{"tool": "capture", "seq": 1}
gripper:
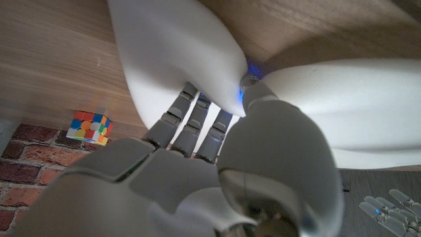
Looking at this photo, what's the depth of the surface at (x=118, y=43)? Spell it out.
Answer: ten centimetres
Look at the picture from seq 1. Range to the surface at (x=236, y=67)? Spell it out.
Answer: ten centimetres
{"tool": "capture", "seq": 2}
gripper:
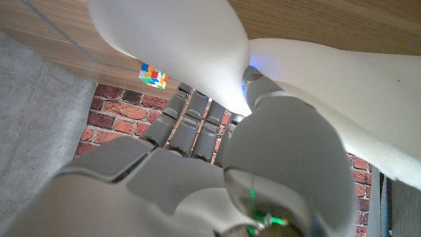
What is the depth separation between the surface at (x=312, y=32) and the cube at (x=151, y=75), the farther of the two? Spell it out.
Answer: sixteen centimetres
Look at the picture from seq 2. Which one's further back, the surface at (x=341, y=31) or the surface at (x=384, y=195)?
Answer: the surface at (x=384, y=195)
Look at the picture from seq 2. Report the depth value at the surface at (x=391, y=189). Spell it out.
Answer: one hundred forty-seven centimetres
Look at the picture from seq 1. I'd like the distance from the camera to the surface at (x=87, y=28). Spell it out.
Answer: nine centimetres
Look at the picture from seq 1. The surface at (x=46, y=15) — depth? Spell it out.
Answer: nine centimetres
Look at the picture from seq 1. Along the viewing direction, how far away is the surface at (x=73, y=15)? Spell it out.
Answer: nine centimetres
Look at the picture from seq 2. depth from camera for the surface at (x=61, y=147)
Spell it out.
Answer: seventy-one centimetres
